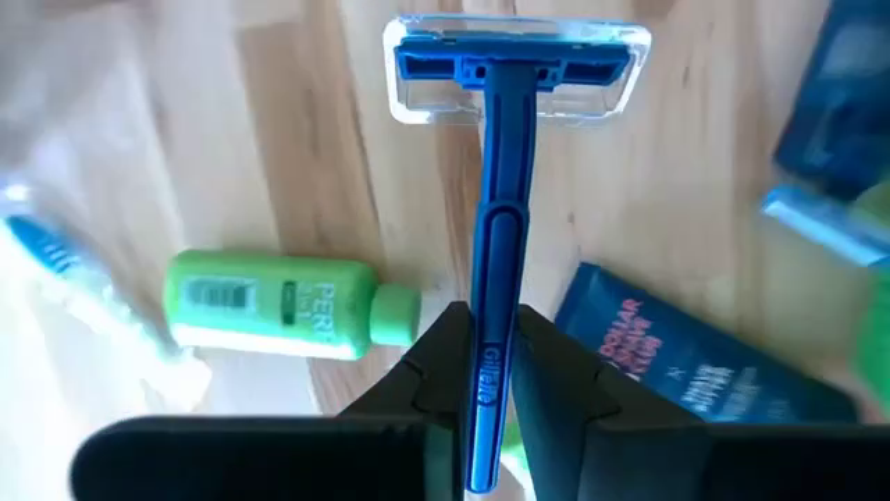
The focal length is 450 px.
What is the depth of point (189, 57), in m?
0.18
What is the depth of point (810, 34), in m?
0.15
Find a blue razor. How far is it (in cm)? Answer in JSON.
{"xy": [495, 209], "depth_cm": 8.5}
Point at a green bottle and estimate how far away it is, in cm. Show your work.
Pixel: (271, 302)
Edge pixels: (162, 295), (416, 315)
Span in pixels = √((416 - 162)² + (315 - 295)²) = 255 px
Actual span ≈ 10.0 cm
Depth = focal length · actual span / span in pixels = 450 · 10.0 / 255 = 17.6 cm
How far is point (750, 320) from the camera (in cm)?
17.1
